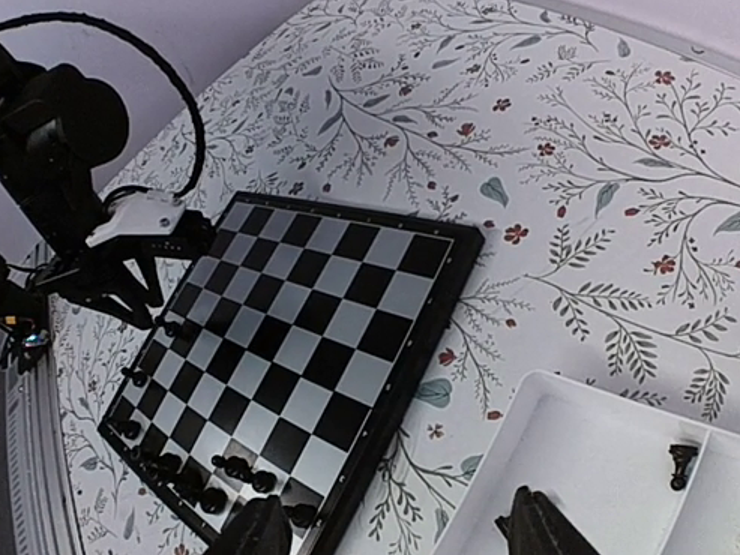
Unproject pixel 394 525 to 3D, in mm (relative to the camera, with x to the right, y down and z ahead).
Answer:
(13, 149, 283)

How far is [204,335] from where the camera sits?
0.424 meters

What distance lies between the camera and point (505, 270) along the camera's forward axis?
338 mm

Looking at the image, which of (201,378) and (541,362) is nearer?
(541,362)

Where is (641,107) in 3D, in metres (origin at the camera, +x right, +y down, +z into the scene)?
(0.213, -0.133, 0.348)

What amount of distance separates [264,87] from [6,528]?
0.659 m

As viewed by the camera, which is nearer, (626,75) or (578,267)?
(578,267)

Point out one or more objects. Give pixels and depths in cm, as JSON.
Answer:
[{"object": "tray", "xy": [611, 501], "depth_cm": 23.1}, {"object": "board", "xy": [311, 336], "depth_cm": 36.7}]

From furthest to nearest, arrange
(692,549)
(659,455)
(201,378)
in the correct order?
(201,378)
(659,455)
(692,549)

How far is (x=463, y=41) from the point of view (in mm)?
501

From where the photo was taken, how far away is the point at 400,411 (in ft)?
1.028

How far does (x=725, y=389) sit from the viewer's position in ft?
0.752

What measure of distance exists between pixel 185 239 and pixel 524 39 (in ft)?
1.214

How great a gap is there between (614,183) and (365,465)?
9.97 inches

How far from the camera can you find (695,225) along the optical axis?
0.283m

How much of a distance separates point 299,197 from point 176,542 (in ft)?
1.080

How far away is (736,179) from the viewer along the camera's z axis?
11.08 inches

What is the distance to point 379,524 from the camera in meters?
0.288
